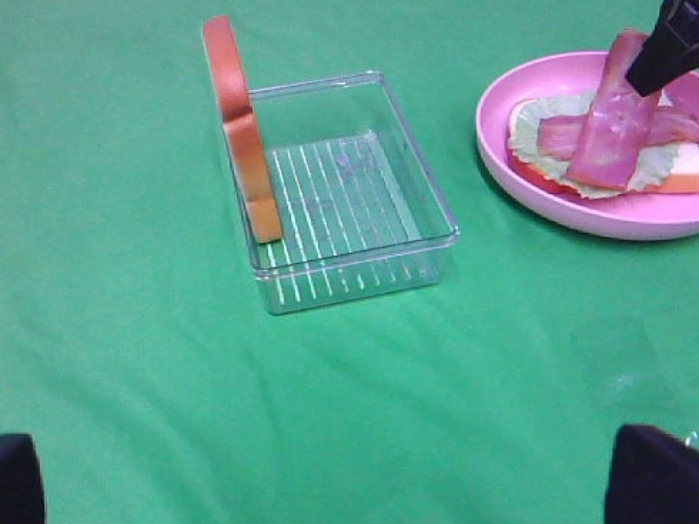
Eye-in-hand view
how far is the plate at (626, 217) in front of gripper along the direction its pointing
approximately 13.8 inches

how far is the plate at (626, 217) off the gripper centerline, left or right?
8.1 inches right

